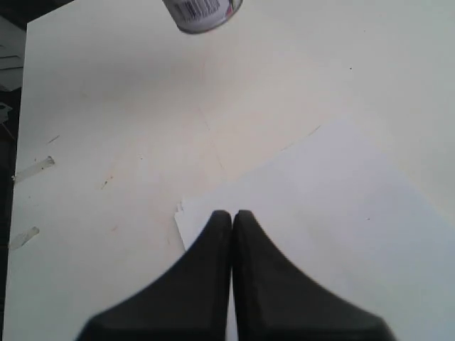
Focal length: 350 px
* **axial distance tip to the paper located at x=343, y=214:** 19.3 centimetres.
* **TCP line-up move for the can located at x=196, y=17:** 2.7 centimetres to the left, 8.0 centimetres up.
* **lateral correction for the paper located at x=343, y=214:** Right.
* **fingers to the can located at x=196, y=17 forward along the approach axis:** 26.0 centimetres.
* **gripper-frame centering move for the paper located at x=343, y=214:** 11.2 centimetres to the right, 9.6 centimetres down.
